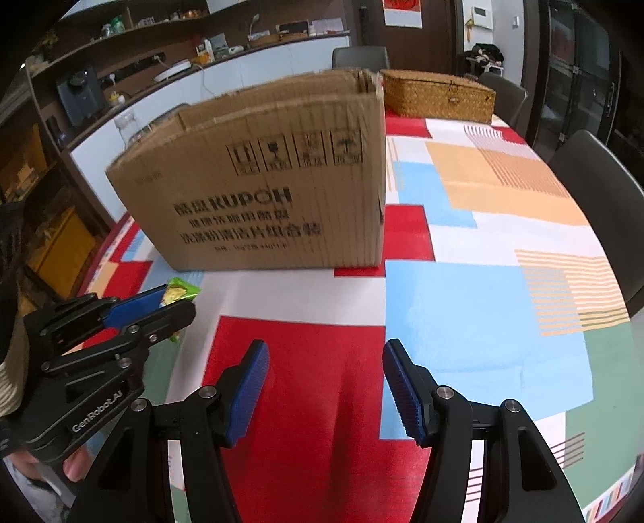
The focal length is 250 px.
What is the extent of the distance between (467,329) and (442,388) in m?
0.13

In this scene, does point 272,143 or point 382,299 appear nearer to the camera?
point 272,143

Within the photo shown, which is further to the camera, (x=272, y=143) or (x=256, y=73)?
(x=256, y=73)

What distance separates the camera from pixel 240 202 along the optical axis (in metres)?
0.17

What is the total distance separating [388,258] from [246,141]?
162 millimetres

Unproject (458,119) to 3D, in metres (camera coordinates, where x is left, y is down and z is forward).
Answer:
(-0.305, -0.363, 0.426)

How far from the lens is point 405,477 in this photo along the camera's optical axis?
12.3 centimetres

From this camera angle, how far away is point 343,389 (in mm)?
169

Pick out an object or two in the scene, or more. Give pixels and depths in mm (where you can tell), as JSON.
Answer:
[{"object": "lidded wicker basket", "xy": [439, 97], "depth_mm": 387}, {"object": "counter", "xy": [181, 81]}]

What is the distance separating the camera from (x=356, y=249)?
0.662ft

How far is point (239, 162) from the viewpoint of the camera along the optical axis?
13.9 cm

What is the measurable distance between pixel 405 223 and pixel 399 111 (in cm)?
36.6

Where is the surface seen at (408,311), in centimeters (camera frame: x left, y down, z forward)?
(-6.9, 2.8, 19.8)

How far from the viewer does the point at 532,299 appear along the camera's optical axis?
0.590 ft

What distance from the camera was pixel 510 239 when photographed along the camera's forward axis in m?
0.22

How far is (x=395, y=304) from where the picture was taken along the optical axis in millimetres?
203

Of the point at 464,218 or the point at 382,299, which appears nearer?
the point at 382,299

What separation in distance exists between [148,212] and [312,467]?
0.812 feet
